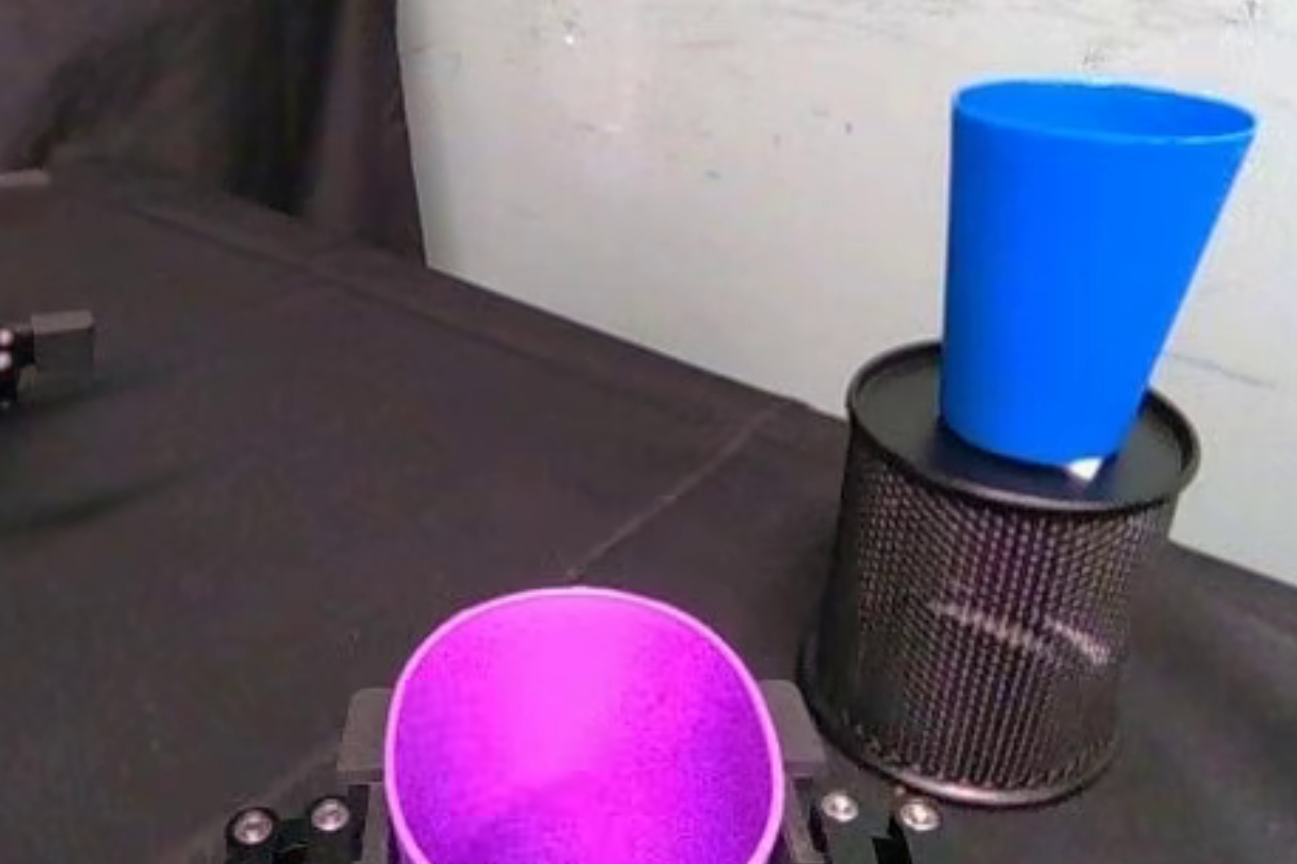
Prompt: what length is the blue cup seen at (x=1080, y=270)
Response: About 0.100 m.

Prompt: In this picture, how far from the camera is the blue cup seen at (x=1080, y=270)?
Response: Somewhere near 0.242 m.

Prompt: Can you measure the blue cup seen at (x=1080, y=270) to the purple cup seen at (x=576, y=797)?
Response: About 0.161 m, straight-line.

